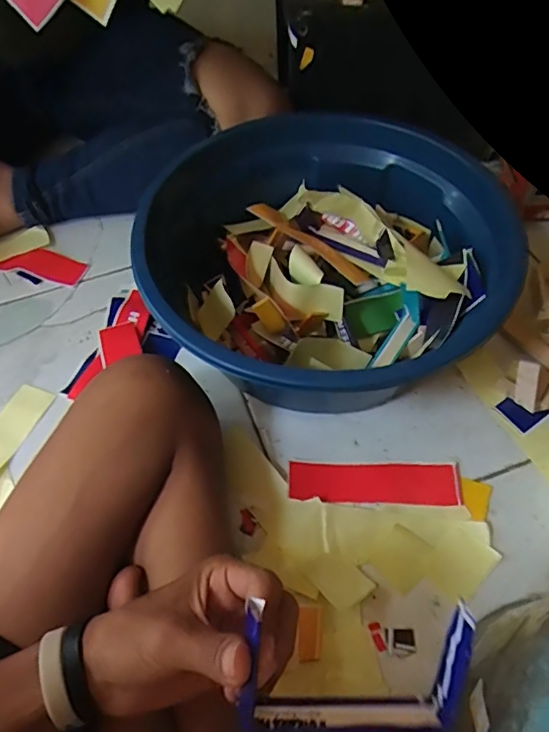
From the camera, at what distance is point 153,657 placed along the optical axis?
0.277 m

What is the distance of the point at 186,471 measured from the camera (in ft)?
1.395

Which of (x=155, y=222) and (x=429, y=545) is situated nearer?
(x=429, y=545)

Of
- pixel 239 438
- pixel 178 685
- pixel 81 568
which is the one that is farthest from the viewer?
pixel 239 438

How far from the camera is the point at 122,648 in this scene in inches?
11.35

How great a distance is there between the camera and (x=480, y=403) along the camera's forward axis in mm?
542

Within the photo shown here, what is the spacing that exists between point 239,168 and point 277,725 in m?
0.531

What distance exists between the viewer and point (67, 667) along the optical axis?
1.001 feet

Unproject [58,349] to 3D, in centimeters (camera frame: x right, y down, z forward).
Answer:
(-24.3, -1.8, 59.4)

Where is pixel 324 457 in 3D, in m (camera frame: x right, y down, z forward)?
(0.048, 0.088, 0.509)

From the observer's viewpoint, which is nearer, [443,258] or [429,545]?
[429,545]

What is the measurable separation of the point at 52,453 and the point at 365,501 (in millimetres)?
271

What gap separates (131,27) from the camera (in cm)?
64.1

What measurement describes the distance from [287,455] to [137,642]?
0.808 ft

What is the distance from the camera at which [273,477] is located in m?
0.497

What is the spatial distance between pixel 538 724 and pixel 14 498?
358 millimetres

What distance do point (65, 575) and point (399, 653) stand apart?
26.4cm

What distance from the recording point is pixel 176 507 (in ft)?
1.361

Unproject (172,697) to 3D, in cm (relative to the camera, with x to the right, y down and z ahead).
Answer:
(-6.1, 19.7, 31.4)

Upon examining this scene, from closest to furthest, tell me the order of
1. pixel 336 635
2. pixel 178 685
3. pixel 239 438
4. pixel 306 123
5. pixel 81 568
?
1. pixel 178 685
2. pixel 81 568
3. pixel 336 635
4. pixel 239 438
5. pixel 306 123

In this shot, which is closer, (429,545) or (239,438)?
(429,545)

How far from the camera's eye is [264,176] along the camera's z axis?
62.2 cm

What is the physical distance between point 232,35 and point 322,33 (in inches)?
35.49
